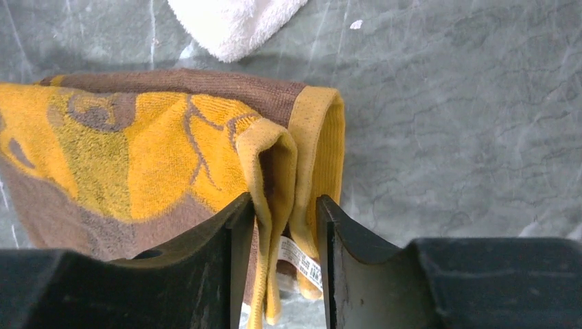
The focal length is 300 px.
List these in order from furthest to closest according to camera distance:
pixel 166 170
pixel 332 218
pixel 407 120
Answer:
pixel 166 170
pixel 407 120
pixel 332 218

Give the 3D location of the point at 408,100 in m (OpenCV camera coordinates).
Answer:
(0.053, -0.030, 0.141)

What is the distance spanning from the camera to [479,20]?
0.412ft

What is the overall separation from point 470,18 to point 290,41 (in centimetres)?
8.3

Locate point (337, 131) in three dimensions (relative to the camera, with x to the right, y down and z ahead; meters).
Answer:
(0.019, -0.015, 0.140)

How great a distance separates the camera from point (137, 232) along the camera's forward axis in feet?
0.64

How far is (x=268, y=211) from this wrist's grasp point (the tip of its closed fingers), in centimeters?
1.4

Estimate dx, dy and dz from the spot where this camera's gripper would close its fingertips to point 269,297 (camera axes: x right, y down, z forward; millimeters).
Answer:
(-8, 52, 6)

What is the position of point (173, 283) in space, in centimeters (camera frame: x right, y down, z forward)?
(-2.2, 2.2, 5.4)

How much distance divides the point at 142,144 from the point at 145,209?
43mm

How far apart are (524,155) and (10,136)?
294mm

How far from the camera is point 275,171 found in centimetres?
13.7

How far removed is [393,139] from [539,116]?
0.06 meters

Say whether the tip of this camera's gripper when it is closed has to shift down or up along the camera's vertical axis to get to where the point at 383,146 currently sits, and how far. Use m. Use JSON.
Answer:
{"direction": "up", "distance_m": 0.027}

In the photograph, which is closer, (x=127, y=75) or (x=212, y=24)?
(x=212, y=24)

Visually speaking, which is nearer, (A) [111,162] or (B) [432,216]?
(B) [432,216]

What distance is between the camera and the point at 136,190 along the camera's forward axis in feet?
0.61

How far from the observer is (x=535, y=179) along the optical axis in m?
0.13

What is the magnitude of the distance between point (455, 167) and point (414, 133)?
25 mm

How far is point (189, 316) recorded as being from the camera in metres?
0.06

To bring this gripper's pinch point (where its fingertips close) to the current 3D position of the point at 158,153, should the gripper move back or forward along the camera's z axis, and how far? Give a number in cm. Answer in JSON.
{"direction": "forward", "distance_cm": 2.4}

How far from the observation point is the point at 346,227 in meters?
0.09

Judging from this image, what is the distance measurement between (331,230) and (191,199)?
0.11m

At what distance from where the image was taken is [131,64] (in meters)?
0.20

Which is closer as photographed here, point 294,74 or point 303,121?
point 303,121

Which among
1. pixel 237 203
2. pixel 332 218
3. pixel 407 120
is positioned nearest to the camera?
pixel 332 218

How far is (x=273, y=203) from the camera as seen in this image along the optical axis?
143mm
